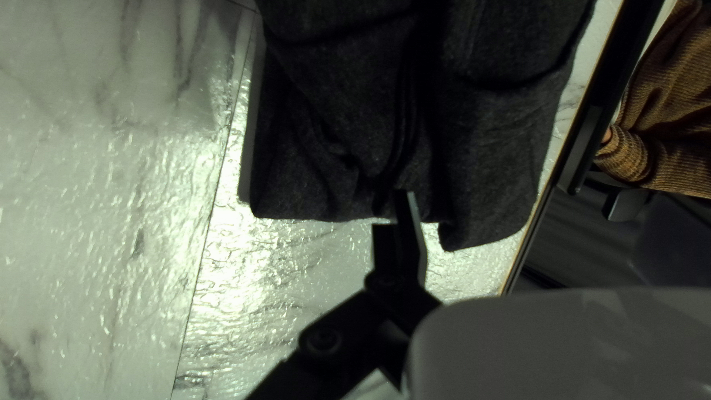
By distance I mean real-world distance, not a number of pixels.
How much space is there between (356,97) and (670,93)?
1208 mm

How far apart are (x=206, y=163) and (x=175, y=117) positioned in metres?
0.024

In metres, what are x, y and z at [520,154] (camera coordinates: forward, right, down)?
(0.205, 0.082, -0.029)

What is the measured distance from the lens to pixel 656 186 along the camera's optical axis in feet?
3.546

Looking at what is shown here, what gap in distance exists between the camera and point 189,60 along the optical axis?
0.161m

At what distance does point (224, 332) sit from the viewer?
0.224 meters

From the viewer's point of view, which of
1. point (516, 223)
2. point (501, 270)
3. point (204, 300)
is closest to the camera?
point (204, 300)

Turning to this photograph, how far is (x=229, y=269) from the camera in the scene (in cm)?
21.0

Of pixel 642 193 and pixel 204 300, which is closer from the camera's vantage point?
pixel 204 300

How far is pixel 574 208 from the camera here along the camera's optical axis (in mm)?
1673

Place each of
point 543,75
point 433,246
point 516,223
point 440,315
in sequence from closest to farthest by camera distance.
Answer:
point 440,315 < point 543,75 < point 516,223 < point 433,246

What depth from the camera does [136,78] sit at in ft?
0.502

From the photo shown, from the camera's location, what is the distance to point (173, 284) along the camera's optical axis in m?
0.194

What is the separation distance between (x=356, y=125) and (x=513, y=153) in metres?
0.085

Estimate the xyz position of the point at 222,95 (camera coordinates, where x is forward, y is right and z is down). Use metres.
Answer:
(0.175, -0.058, -0.050)

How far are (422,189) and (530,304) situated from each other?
11.6 centimetres

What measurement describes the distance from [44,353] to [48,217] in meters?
0.061

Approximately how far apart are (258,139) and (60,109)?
74 mm

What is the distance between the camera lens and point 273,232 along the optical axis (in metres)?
0.219

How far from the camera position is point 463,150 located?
177 millimetres

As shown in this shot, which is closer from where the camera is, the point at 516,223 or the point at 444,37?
the point at 444,37

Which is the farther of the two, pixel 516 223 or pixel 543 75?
pixel 516 223

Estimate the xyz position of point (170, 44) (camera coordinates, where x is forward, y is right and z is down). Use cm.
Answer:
(15.6, -7.2, -6.4)
